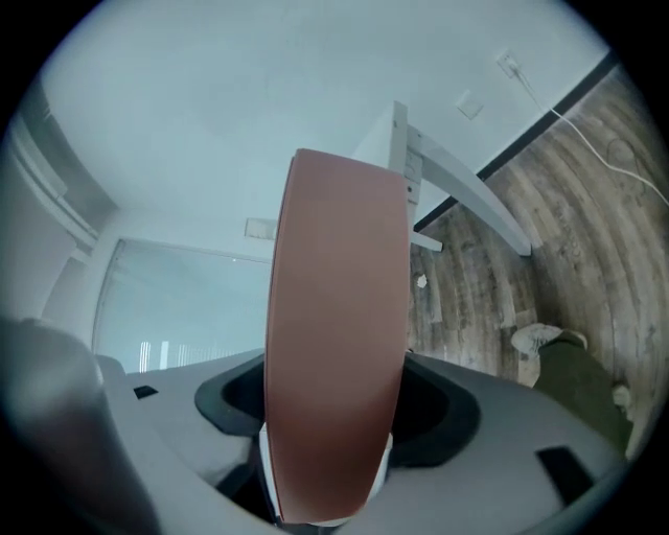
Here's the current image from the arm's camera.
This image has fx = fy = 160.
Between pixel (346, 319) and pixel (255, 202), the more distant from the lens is pixel (255, 202).
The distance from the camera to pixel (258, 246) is 40 inches.
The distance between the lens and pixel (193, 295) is 32 inches.
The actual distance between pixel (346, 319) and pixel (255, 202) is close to 40 inches.
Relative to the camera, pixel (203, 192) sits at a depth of 30 inches.
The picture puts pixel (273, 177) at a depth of 27 inches.
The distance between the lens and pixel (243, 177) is 27 inches.
